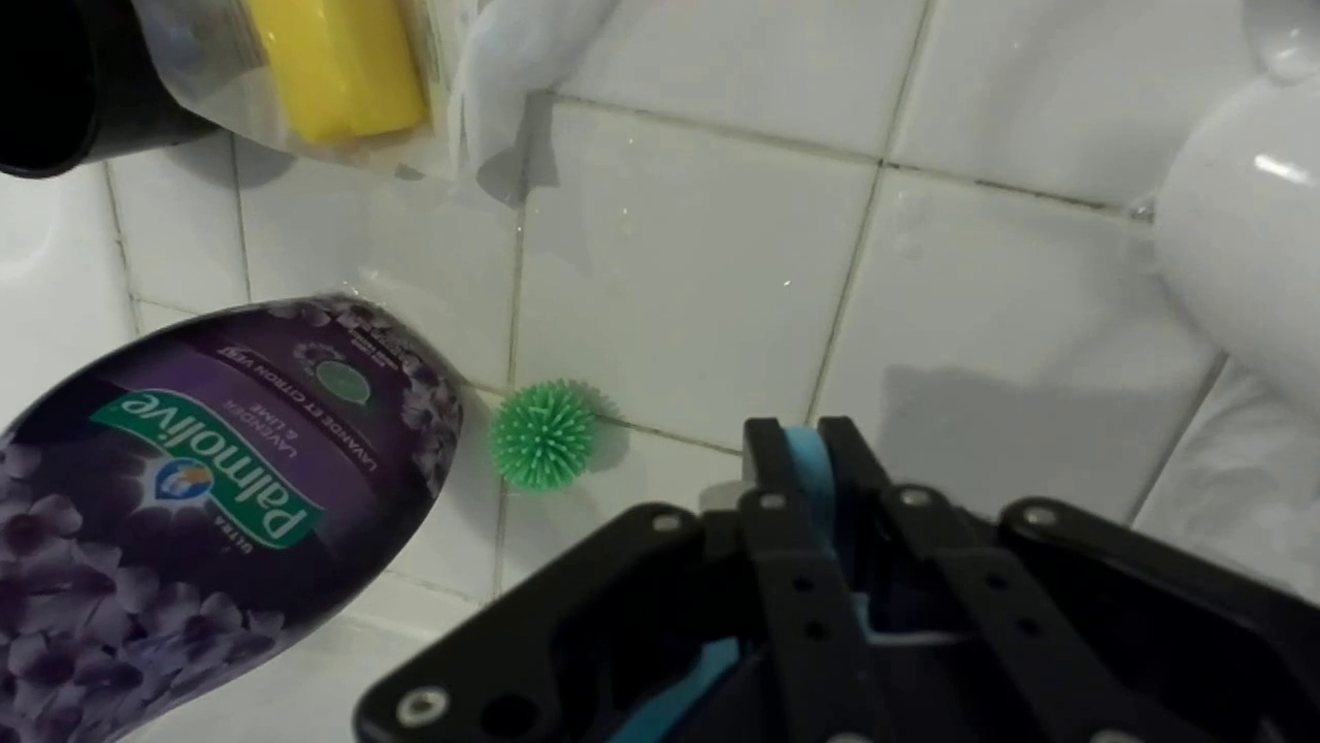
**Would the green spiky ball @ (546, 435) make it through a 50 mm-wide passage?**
yep

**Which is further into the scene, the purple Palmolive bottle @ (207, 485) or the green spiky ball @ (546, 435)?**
the green spiky ball

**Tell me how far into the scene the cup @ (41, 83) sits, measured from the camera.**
237 mm

